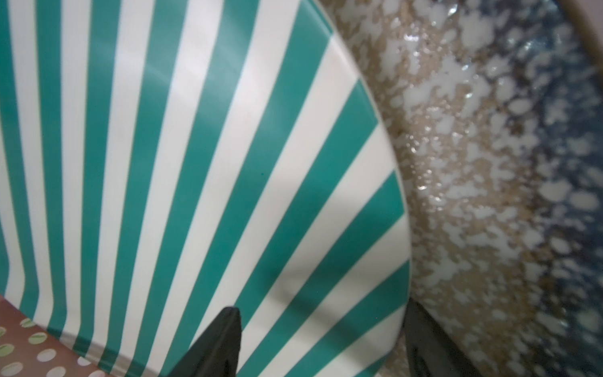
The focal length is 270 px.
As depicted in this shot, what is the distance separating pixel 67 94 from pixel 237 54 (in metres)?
0.08

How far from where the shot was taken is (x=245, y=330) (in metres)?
0.15

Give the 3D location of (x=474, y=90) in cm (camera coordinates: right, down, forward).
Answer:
(4.7, -2.5, 6.8)

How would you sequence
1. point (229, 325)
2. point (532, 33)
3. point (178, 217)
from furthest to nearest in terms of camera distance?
point (178, 217) → point (229, 325) → point (532, 33)

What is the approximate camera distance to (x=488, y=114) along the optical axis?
0.07 metres

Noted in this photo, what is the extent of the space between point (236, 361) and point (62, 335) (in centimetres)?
14.1

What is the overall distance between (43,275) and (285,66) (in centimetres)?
19.8

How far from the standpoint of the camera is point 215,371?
7.8 centimetres

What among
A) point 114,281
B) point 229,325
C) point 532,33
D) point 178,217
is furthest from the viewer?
point 114,281

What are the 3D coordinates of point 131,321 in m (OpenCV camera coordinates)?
(-0.100, 0.073, 0.172)

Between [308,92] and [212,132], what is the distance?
3.7 centimetres

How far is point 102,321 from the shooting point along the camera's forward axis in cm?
17.9

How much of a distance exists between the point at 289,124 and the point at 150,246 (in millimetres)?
98

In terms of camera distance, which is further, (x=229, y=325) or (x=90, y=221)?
(x=90, y=221)

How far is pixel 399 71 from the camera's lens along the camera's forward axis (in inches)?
2.81

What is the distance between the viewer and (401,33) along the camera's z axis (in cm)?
6.8

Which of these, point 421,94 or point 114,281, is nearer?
point 421,94

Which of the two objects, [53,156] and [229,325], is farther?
[53,156]

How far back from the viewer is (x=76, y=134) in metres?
0.11

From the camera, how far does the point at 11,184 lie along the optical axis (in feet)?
0.46

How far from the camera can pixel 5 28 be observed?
96 millimetres

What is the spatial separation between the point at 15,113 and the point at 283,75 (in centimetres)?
12.0

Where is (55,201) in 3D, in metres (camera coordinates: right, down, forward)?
(-0.119, 0.005, 0.139)
